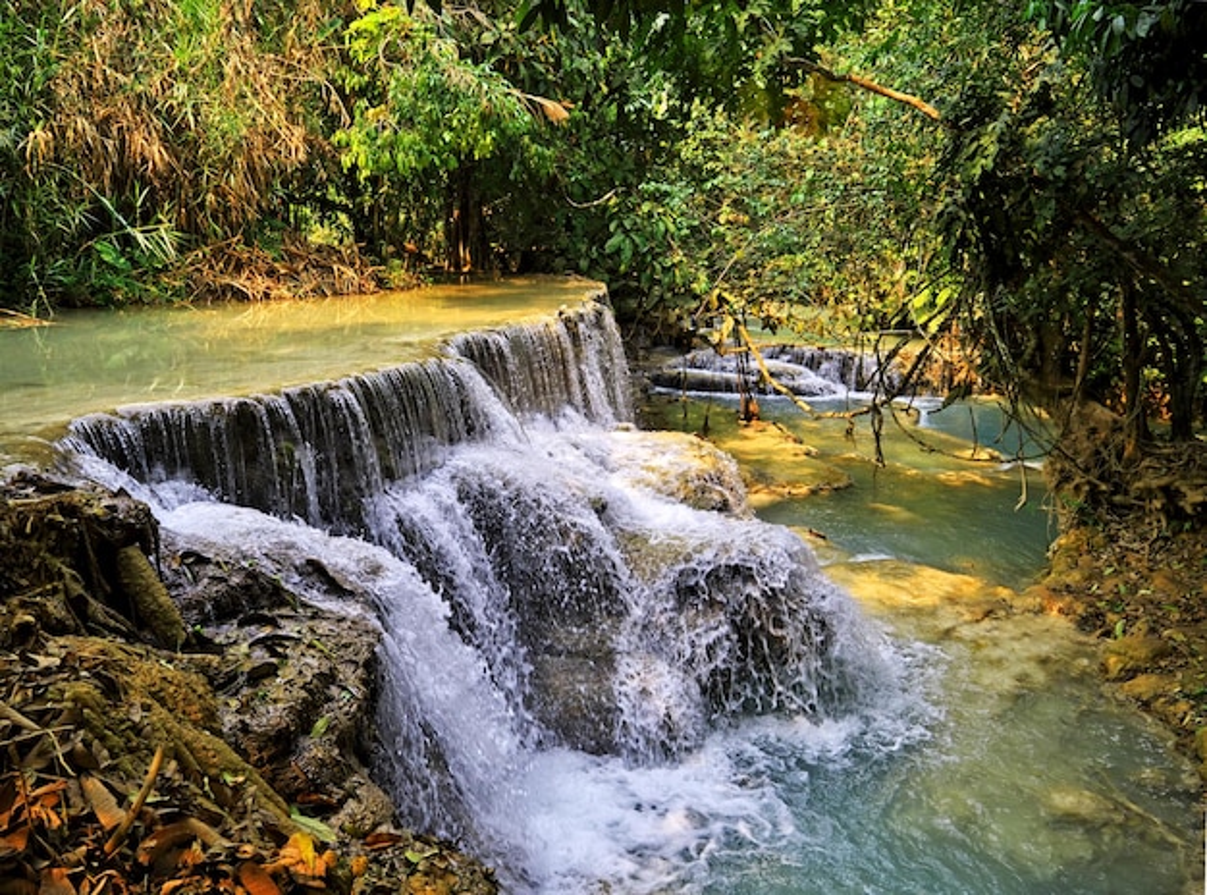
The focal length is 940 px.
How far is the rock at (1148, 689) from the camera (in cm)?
560.5
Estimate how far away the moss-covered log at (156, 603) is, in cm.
288.7
